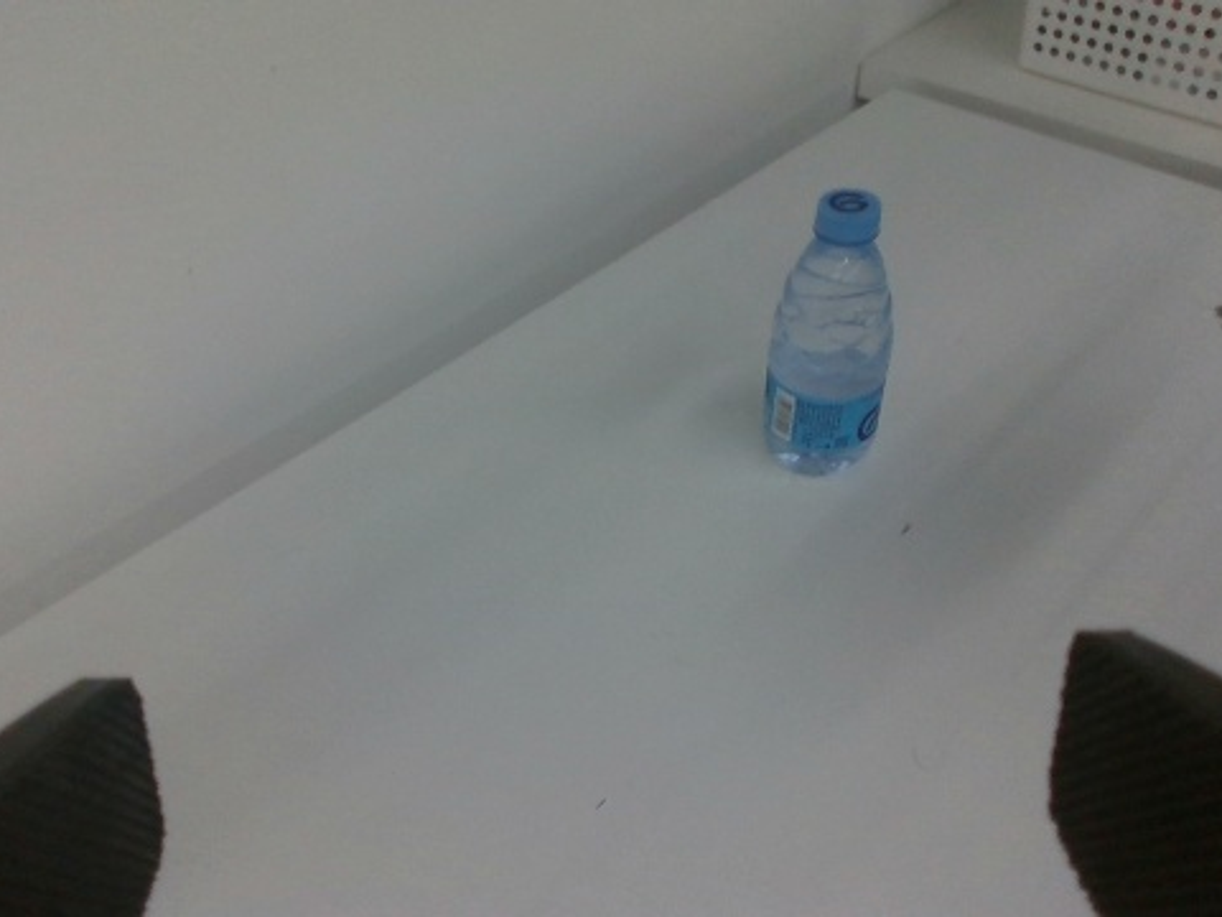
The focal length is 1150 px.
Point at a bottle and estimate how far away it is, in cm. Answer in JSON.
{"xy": [831, 332], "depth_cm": 59.9}
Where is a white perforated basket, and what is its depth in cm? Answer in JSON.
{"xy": [1179, 52], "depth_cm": 86.3}
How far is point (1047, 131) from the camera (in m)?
0.918
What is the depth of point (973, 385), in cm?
69.2
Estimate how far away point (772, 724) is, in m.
0.535
